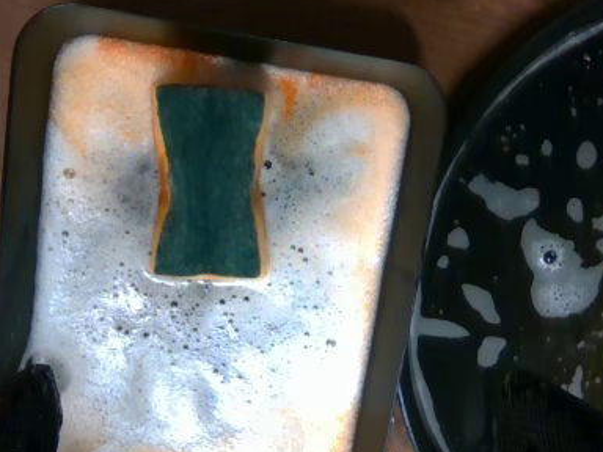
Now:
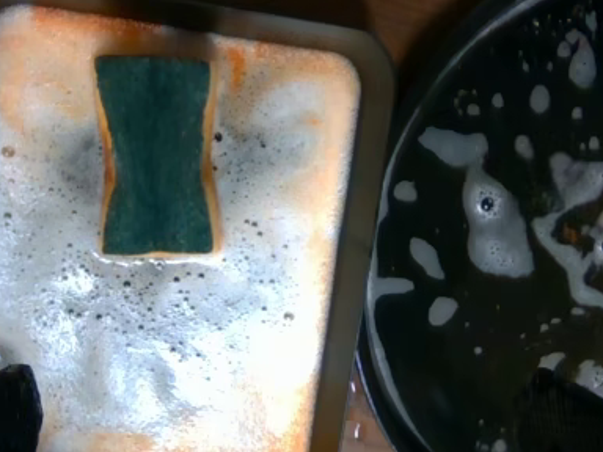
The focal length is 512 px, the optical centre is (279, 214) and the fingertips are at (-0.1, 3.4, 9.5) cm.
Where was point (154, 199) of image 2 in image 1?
[205, 223]
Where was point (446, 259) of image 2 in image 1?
[502, 305]
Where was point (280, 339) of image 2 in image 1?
[321, 365]
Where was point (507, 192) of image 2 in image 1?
[568, 241]
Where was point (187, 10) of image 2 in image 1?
[244, 42]
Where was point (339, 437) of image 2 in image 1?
out of view
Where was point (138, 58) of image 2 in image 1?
[198, 88]
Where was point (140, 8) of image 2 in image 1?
[200, 41]
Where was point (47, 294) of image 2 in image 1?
[98, 310]
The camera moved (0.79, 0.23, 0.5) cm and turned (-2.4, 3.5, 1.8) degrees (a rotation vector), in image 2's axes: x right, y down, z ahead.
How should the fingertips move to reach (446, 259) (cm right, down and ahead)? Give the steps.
In image 1: (502, 305)
Lens distortion: too large to triangulate
Depth ≈ 28.2 cm
Right of the camera = (x - centre x) × depth / focal length = (446 - 279) × 28.2 / 512 = 9.2 cm
Down from the camera = (y - centre y) × depth / focal length = (259 - 214) × 28.2 / 512 = 2.5 cm
Offset = (right, down, depth) - fingertips = (9.2, 2.5, 28.2) - (-0.1, 3.4, 9.5) = (9.3, -0.9, 18.7) cm
Between the fingers? no
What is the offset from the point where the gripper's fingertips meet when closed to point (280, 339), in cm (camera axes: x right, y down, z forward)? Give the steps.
In image 1: (321, 365)
Lens distortion: small
With the camera's turn undone = (321, 365) rotated by (2.4, -3.5, -1.8) degrees = (294, 341)
Shift in x = 294 - 280 = 14 px
Pixels from centre = 294 - 279 = 15 px
Depth = (focal length × move right - pixels from centre × move ahead) / shift = (512 × 0.79 - 15 × 0.5) / 14 = (404.48 - 7.5) / 14 = 396.98 / 14 = 28.4 cm
Right of the camera = (x - centre x) × depth / focal length = (280 - 279) × 28.4 / 512 = 0.1 cm
Down from the camera = (y - centre y) × depth / focal length = (339 - 214) × 28.4 / 512 = 6.9 cm
Offset = (right, down, depth) - fingertips = (0.1, 6.9, 28.4) - (-0.1, 3.4, 9.5) = (0.2, 3.5, 18.9) cm
Between the fingers? no
